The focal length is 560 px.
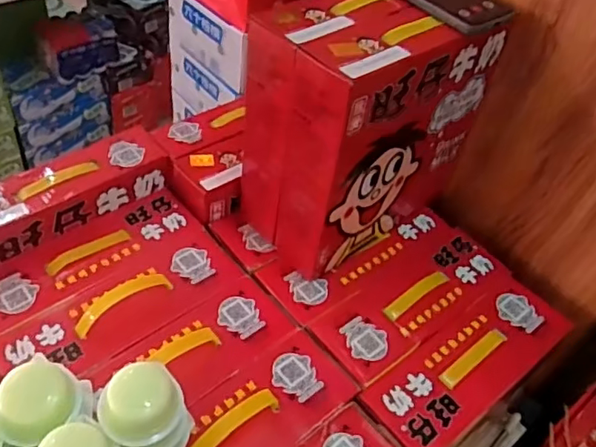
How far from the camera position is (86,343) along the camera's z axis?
22.50 inches

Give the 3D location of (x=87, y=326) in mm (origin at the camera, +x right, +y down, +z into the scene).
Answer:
(-223, 109, 583)

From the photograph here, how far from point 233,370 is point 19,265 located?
277 millimetres

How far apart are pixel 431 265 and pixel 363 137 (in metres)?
0.239

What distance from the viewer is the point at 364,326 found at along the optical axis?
0.624 m

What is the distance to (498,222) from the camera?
29.43 inches

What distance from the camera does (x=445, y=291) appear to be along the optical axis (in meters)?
0.674

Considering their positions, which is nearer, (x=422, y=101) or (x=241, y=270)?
(x=422, y=101)

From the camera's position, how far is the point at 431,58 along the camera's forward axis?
1.759 feet

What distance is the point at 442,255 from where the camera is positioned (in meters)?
0.712

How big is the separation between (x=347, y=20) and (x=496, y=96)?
22.9 cm

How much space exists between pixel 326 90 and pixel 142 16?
1.777 metres

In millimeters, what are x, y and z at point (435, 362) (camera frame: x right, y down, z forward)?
(147, 149, 610)

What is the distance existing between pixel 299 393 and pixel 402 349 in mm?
128

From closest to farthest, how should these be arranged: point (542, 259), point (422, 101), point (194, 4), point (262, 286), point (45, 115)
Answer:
1. point (422, 101)
2. point (262, 286)
3. point (542, 259)
4. point (194, 4)
5. point (45, 115)

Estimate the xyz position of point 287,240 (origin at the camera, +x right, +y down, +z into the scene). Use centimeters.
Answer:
(-1.3, 2.0, 66.7)

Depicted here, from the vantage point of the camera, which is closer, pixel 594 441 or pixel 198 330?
pixel 198 330

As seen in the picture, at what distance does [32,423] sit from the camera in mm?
447

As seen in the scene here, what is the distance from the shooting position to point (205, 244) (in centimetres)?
68.5

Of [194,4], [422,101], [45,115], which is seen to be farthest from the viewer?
[45,115]

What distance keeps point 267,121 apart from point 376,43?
0.139 meters

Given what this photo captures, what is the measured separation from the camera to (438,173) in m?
0.738

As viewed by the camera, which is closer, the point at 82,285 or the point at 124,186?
the point at 82,285
